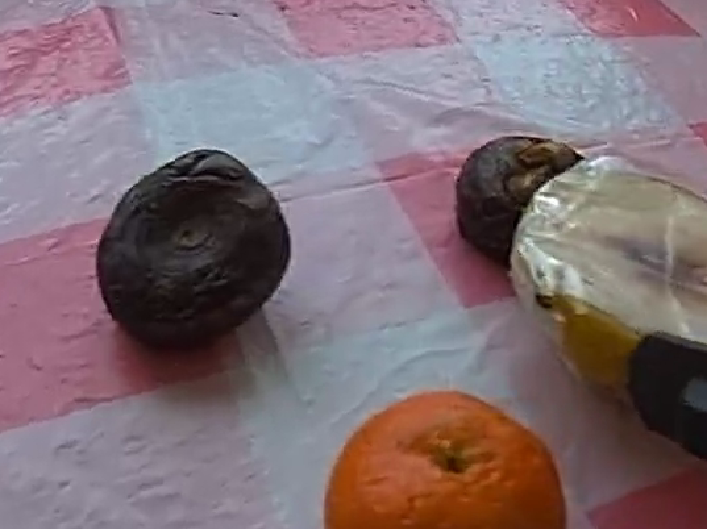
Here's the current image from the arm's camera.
Hey, which is nearer the camera, the dark fruit at pixel (196, 245) or the orange? Answer in JSON. Answer: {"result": "orange"}
Give me the width of the dark fruit at pixel (196, 245), please. Give it in millimeters. A rough figure will do. Answer in JSON. Answer: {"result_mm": 40}
